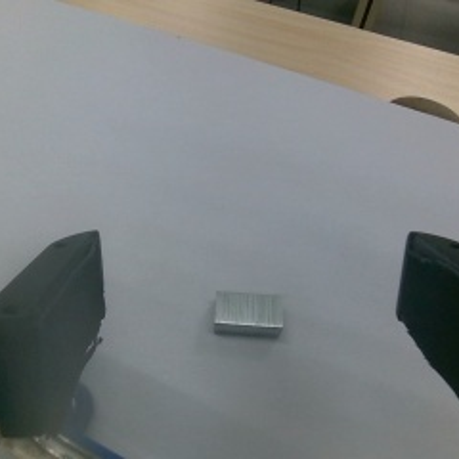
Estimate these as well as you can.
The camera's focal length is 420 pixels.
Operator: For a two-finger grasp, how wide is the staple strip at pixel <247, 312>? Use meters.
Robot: 0.015 m
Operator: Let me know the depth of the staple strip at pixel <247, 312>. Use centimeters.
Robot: 14.6 cm
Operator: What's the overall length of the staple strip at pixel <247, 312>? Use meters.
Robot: 0.024 m
